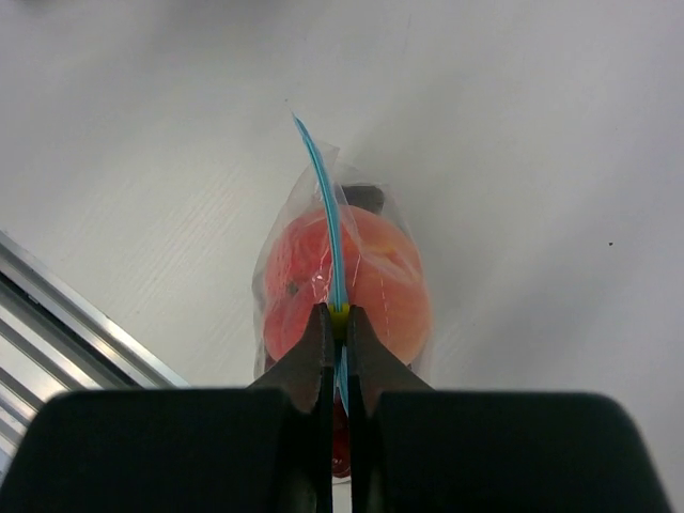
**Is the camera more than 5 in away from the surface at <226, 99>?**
yep

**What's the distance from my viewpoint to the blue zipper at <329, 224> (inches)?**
6.6

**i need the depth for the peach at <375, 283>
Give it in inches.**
6.5

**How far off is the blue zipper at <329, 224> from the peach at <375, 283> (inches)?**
1.2

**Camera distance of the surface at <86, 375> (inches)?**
12.6

